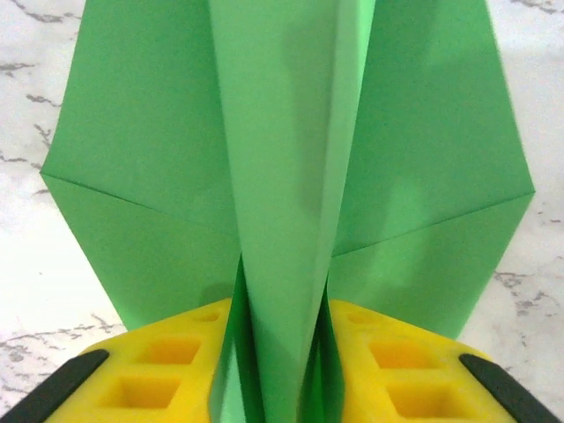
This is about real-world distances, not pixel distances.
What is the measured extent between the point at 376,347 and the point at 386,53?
0.234 ft

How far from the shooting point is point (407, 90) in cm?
8.9

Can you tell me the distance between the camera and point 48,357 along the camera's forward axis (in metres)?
0.09

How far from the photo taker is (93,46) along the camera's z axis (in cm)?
8.6

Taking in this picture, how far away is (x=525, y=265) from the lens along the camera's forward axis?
0.308 ft

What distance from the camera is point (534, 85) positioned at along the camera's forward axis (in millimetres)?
92

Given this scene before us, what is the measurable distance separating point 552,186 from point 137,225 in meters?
0.11

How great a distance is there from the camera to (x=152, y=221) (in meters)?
0.09

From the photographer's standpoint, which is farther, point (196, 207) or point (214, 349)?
point (196, 207)

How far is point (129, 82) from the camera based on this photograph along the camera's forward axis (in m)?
0.09

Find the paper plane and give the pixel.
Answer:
(282,176)

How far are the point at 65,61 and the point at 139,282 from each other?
0.201 feet

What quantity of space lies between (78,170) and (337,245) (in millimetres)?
70

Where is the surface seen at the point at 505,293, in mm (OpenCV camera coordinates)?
(62, 23, 94)

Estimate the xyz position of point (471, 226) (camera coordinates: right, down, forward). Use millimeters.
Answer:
(51, 5, 92)

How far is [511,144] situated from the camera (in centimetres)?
9.0

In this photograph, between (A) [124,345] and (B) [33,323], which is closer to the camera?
(A) [124,345]
